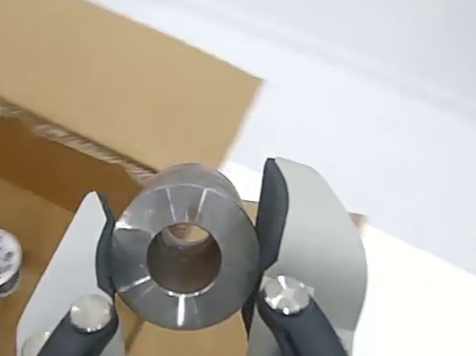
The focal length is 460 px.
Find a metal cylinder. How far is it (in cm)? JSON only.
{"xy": [188, 209], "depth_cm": 11.1}
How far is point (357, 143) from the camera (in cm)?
138.2
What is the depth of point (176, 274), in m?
0.117
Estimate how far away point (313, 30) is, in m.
1.605
